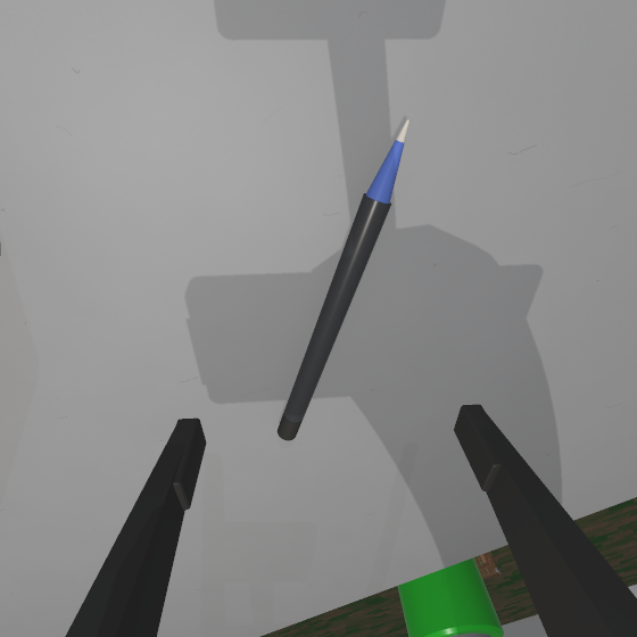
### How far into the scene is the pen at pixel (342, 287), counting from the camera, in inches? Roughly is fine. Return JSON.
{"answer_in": 5}

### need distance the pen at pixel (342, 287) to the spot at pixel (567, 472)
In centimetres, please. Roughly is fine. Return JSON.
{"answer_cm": 21}

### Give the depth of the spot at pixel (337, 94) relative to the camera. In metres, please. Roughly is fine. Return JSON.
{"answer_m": 0.10}

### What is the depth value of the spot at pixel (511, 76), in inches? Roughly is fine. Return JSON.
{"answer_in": 4}

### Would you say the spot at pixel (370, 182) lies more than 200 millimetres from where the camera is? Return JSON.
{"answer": false}

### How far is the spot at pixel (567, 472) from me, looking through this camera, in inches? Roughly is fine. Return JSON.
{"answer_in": 9}

